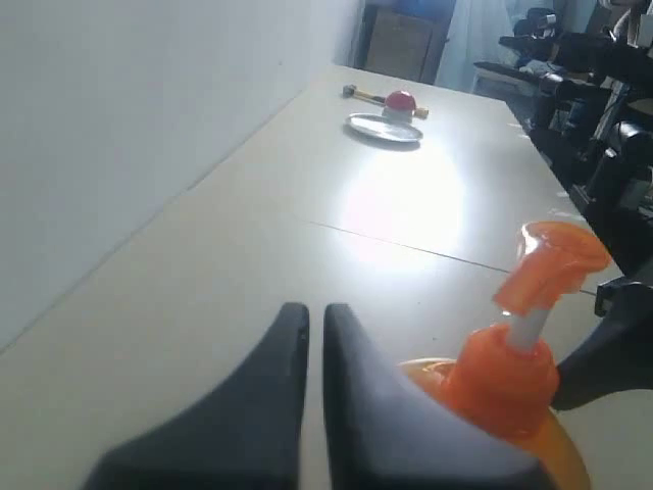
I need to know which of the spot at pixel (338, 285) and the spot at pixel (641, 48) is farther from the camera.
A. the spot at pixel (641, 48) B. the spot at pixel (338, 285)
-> A. the spot at pixel (641, 48)
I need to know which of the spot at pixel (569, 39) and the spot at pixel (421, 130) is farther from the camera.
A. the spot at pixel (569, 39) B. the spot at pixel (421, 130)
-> B. the spot at pixel (421, 130)
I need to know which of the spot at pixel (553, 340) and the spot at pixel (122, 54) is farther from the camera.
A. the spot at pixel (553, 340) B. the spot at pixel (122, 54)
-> A. the spot at pixel (553, 340)
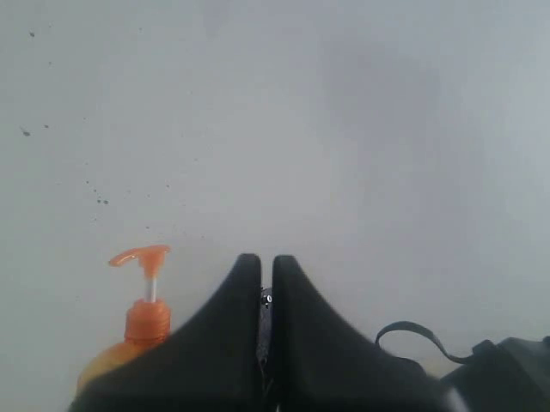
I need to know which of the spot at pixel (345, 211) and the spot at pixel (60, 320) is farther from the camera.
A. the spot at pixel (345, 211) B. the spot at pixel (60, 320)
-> A. the spot at pixel (345, 211)
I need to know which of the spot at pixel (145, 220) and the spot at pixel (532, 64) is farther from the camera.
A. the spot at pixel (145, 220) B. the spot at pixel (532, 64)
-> B. the spot at pixel (532, 64)
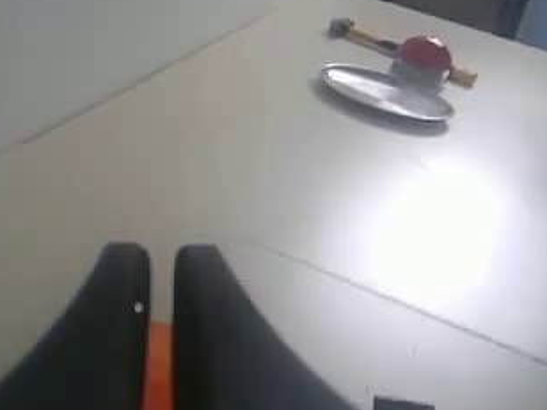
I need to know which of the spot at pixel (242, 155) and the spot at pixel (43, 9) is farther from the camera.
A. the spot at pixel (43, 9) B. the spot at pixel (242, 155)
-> B. the spot at pixel (242, 155)
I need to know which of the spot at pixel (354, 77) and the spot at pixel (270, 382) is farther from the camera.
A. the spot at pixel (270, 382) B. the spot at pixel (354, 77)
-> B. the spot at pixel (354, 77)
